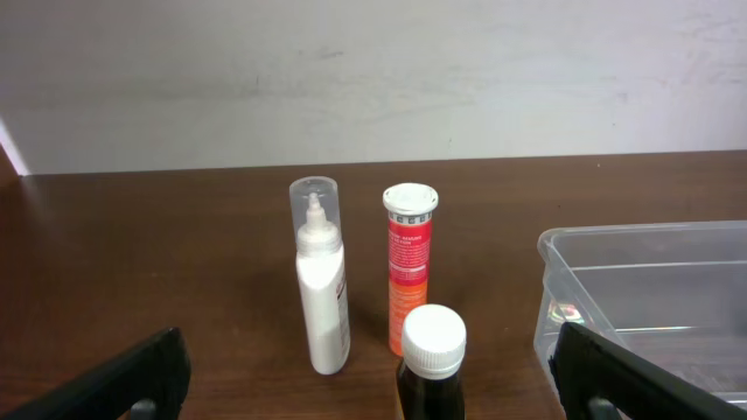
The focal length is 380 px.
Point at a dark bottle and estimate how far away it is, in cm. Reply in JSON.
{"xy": [434, 331], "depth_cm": 17.5}
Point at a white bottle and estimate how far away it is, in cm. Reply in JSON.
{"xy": [320, 257], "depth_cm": 24.4}
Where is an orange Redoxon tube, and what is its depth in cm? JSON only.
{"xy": [411, 198], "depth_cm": 23.5}
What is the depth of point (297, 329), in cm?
32.5
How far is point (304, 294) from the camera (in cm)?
24.5
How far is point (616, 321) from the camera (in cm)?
30.3
